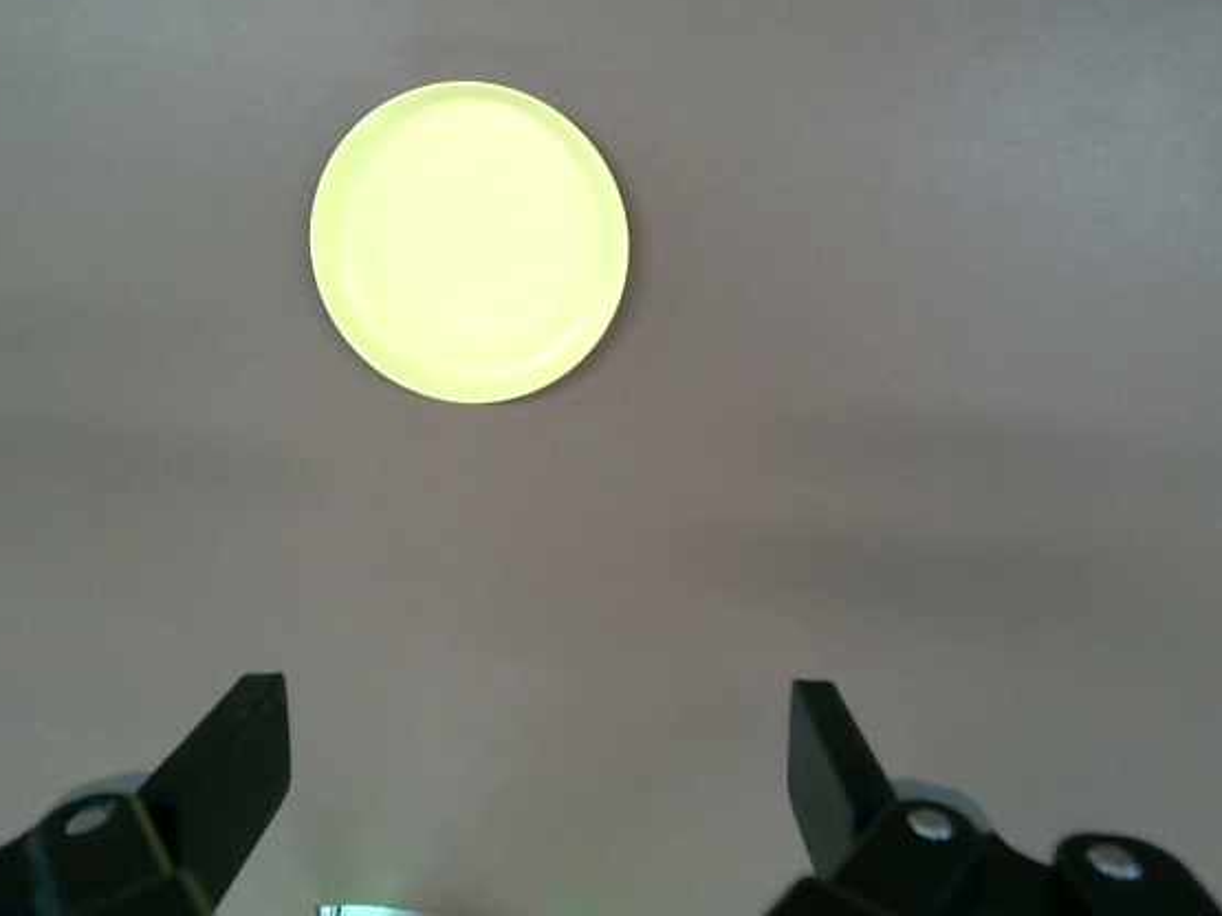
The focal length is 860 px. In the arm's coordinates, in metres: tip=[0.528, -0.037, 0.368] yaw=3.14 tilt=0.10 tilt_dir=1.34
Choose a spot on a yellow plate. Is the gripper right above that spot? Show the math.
Yellow plate: pixel (470, 227)
Spot straight below the gripper: (594, 360)
Gap right in the picture: about -0.073 m
Gap up in the picture: about 0.082 m
Picture right, in the arm's axes = (cos(yaw), sin(yaw)) = (cos(3.14), sin(3.14)) = (-1.000, 0.002)
Picture up, in the arm's axes = (-sin(yaw), cos(yaw)) = (-0.002, -1.000)
Move = gap right * picture right + gap up * picture up = -0.073 * (-1.000, 0.002) + 0.082 * (-0.002, -1.000) = (0.073, -0.082) m
Goal = tip + move = (0.528, -0.037) + (0.073, -0.082) = (0.601, -0.119) m
Distance to move = sqrt(0.073^2 + (-0.082)^2) = 0.110 m
Lined up (within 0.02 m)? 0.110 >= 0.02, so no
